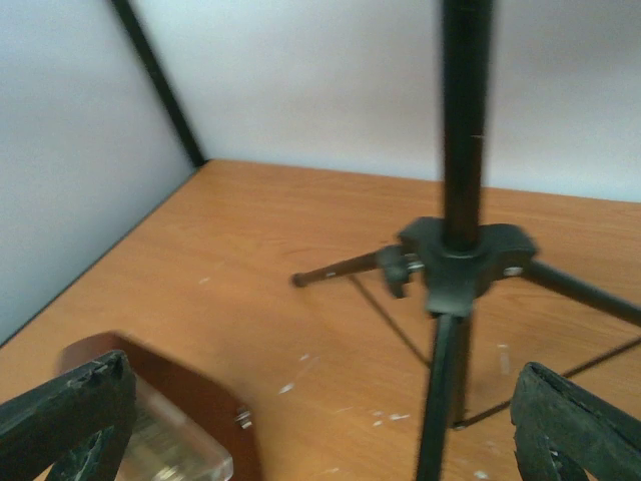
1. Do you think the spot at column 180, row 154 or the spot at column 125, row 288 is closer to the camera? Use a full sentence.
Measured from the camera, the closer of the spot at column 180, row 154 and the spot at column 125, row 288 is the spot at column 125, row 288.
2. How far is the spot at column 125, row 288 from the spot at column 479, row 24? Use a full sentence.
The actual distance between the spot at column 125, row 288 and the spot at column 479, row 24 is close to 58.5 centimeters.
3. What's the distance to the spot at column 479, row 24 from the camera position? Use a full sentence.
The spot at column 479, row 24 sits 13.3 centimeters from the camera.
4. Compute the depth of the spot at column 70, row 289 in camera coordinates. Use a full sentence.
The distance from the camera to the spot at column 70, row 289 is 60.8 centimeters.
